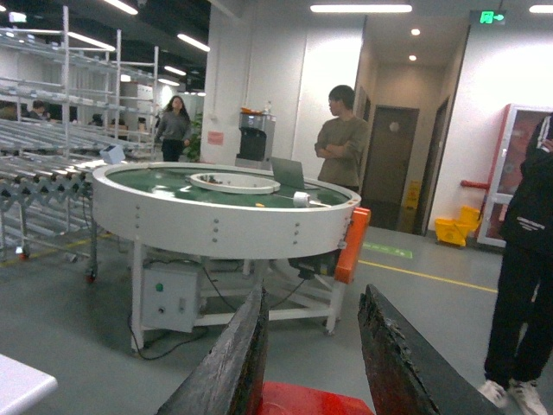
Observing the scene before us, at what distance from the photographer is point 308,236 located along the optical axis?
1701 mm

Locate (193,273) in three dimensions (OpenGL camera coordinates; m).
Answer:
(-0.431, -0.269, -1.669)

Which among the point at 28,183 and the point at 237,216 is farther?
the point at 28,183

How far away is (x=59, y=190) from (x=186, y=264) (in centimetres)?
106.2

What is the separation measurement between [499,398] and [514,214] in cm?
95.2

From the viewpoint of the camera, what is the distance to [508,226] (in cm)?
173.9

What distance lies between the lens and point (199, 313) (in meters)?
1.906

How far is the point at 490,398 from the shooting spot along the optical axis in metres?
1.790

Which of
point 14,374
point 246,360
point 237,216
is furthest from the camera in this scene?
point 237,216

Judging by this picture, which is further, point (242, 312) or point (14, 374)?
point (14, 374)

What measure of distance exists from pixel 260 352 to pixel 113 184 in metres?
1.821

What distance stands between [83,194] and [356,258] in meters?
1.804

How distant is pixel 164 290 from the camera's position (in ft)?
5.488

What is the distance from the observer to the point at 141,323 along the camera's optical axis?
1.714 m

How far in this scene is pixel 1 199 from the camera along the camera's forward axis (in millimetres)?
1806

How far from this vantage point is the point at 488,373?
1.828m

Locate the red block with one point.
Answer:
(312, 403)

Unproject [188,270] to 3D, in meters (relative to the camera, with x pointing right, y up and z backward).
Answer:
(-0.460, -0.255, -1.686)
